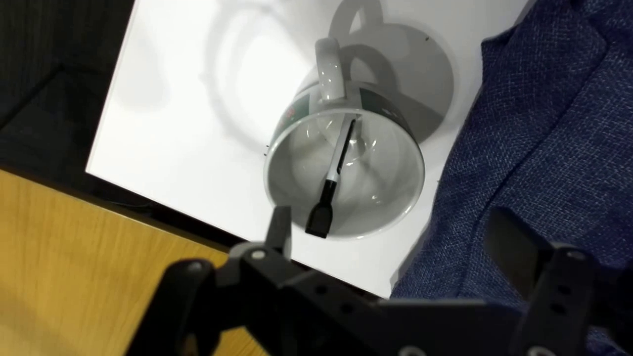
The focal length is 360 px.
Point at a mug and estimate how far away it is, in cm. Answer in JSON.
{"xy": [379, 189], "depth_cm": 31.3}
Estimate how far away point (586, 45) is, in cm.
26.1
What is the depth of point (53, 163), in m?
1.217
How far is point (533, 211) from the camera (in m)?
0.330
